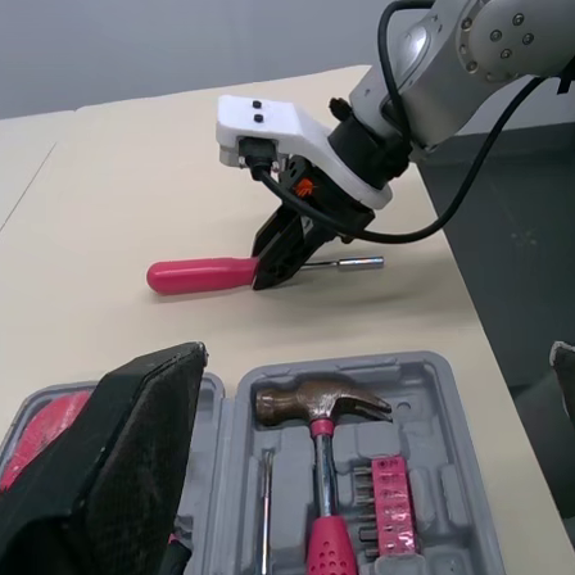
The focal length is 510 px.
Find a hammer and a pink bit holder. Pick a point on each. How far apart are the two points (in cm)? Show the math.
Hammer: pixel (320, 415), depth ≈ 26.2 cm
Pink bit holder: pixel (385, 505), depth ≈ 22.8 cm
Gap in the image plane ≈ 4.6 cm
Depth gap = 26.2 - 22.8 = 3.4 cm
Straight-line distance = √(gap in the image plane² + depth gap²) = √(4.6² + 3.4²) = 5.7 cm
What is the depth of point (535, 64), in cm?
25.8
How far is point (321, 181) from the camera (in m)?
0.30
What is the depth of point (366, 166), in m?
0.30
